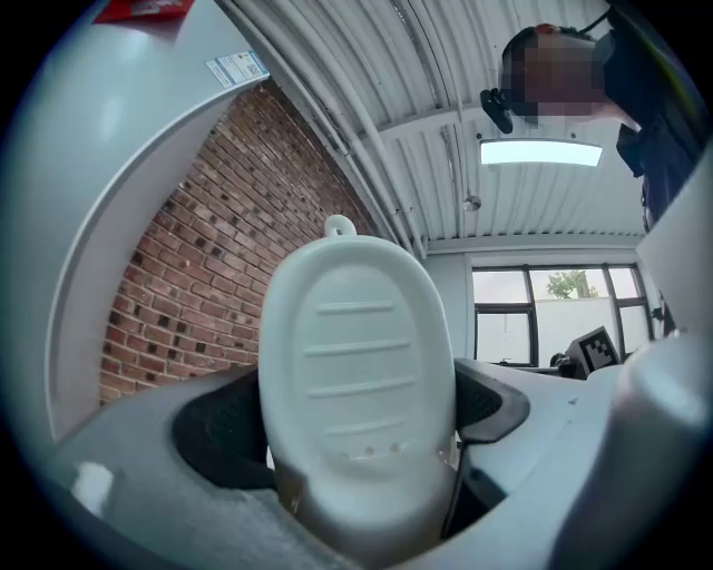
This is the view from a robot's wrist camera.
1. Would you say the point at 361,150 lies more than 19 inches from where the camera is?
Yes.
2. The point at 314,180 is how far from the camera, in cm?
That's 112.0 centimetres.
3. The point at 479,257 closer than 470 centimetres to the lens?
Yes.
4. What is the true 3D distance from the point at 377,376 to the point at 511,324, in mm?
~3128 millimetres
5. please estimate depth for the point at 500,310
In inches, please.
It's roughly 85.1 inches from the lens.
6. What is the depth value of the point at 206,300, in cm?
The depth is 56.8 centimetres.
